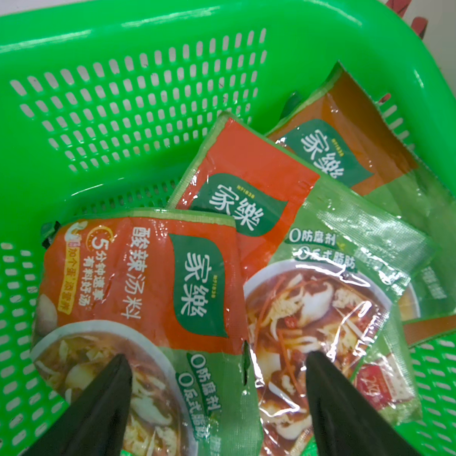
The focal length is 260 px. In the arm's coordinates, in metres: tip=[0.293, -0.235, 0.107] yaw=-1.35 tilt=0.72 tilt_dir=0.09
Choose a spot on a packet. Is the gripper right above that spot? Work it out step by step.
Packet: at (141, 284)
Where the gripper would land: (212, 350)
Offset right in the image: about -0.035 m
Offset up in the image: about 0.028 m
Image right, in the arm's axes = (cos(yaw), sin(yaw)) = (cos(-1.35), sin(-1.35)) = (0.219, -0.976)
Image up, in the arm's axes = (-sin(yaw), cos(yaw)) = (0.976, 0.219)
Move = offset right * image right + offset up * image up = -0.035 * (0.219, -0.976) + 0.028 * (0.976, 0.219) = (0.020, 0.040) m
Goal = tip + move = (0.293, -0.235) + (0.020, 0.040) = (0.313, -0.195) m
Distance to move = sqrt(0.020^2 + 0.040^2) = 0.045 m
Lined up (within 0.02 m)? 0.045 >= 0.02, so no
